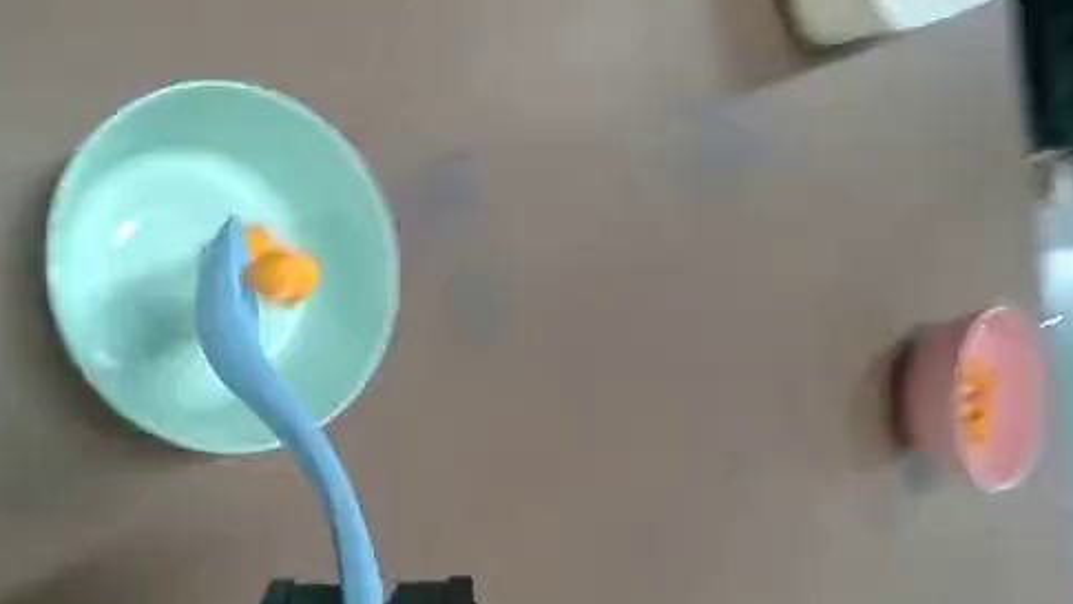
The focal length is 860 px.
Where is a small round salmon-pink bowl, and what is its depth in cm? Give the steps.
Pixel: (952, 377)
Opposite edges: (972, 313), (972, 483)
Size in pixels = 483 - 313 = 170 px
True size ≈ 12.0 cm
Distance = focal length * true size / size in pixels = 860 * 12.0 / 170 = 60.7 cm
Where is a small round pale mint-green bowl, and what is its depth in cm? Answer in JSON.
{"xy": [193, 155], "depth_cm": 30.5}
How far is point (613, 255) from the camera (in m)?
0.452
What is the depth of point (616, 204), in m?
0.453
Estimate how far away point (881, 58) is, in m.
0.630
